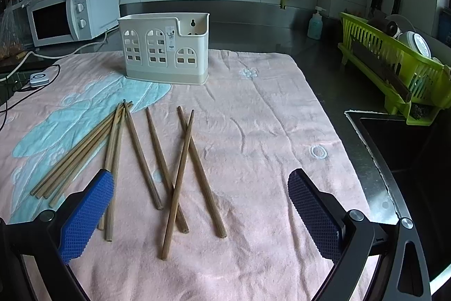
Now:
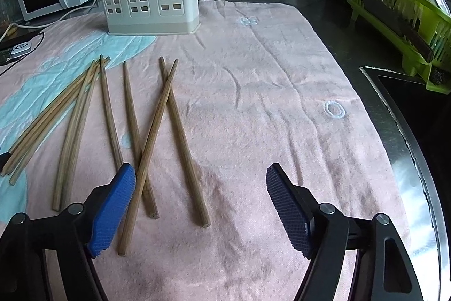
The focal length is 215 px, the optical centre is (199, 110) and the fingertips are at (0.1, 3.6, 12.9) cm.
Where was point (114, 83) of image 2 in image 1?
[140, 126]
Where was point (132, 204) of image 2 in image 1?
[170, 224]
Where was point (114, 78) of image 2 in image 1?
[139, 122]
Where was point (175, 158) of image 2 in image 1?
[198, 190]
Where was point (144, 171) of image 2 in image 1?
[177, 200]
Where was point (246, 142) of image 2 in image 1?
[249, 179]
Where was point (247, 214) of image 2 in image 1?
[252, 228]
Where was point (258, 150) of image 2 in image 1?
[258, 184]
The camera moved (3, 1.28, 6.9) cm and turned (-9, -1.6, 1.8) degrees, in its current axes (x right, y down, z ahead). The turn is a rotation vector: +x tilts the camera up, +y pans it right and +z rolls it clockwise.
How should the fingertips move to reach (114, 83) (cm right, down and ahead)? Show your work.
Same point in image 1: (140, 126)
Lens distortion: too large to triangulate
Estimated depth: about 27.8 cm
Right of the camera: about -11.6 cm
Down from the camera: about -3.8 cm
From the fingertips = (right, down, depth) - fingertips = (-11.6, -3.8, 27.8) - (0.1, 3.6, 12.9) = (-11.7, -7.4, 14.9) cm
Between the fingers? no
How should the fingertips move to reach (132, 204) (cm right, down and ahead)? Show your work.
Same point in image 1: (170, 224)
Lens distortion: too large to triangulate
Estimated depth: about 14.9 cm
Right of the camera: about -5.1 cm
Down from the camera: about 7.2 cm
From the fingertips = (right, down, depth) - fingertips = (-5.1, 7.2, 14.9) - (0.1, 3.6, 12.9) = (-5.2, 3.6, 2.0) cm
Between the fingers? no
